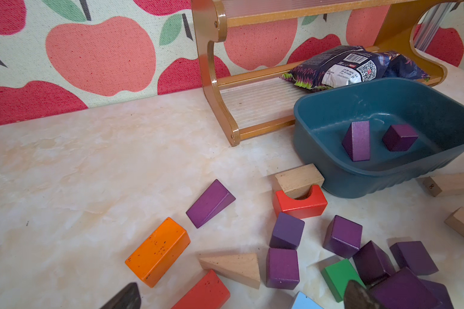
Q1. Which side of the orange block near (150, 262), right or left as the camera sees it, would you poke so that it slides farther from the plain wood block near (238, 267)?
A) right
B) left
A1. A) right

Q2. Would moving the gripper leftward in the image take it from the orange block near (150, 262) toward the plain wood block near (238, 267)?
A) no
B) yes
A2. A) no

